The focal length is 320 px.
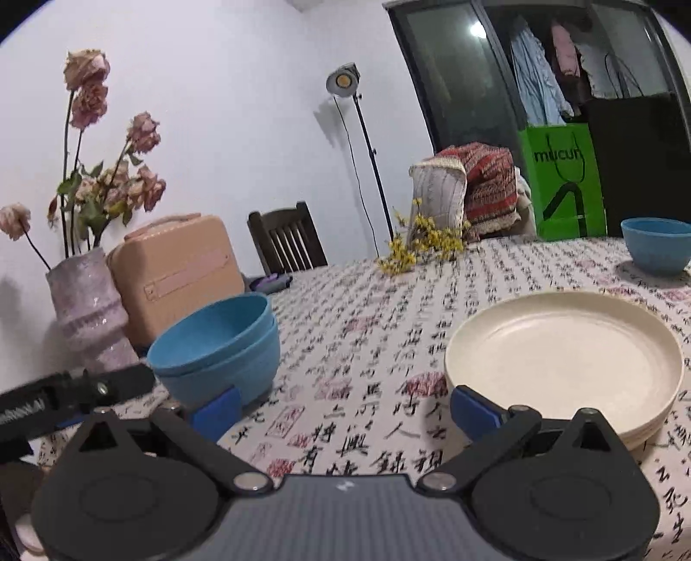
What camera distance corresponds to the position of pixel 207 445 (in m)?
0.07

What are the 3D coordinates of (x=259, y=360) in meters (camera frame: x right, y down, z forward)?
(-0.085, 0.047, 0.302)

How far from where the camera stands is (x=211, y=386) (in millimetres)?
273

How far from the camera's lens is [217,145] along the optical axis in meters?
1.01

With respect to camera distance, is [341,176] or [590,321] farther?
[341,176]

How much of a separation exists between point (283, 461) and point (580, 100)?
340.1cm

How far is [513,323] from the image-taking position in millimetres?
293

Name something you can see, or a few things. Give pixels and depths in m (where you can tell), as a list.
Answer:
- cream plates [561,362]: 0.237 m
- lone small bowl [656,250]

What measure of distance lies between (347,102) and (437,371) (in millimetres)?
2121

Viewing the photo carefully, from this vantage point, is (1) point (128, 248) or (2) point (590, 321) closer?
(2) point (590, 321)

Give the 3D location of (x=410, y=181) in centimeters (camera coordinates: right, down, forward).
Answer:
(42.3, -86.3, 198.8)

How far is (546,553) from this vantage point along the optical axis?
0.03 m

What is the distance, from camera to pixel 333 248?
1.79m

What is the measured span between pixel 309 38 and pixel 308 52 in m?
0.21

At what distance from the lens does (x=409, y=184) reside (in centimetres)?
199.5

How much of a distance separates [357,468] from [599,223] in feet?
2.57

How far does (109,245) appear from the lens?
610mm

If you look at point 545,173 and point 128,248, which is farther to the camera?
point 545,173
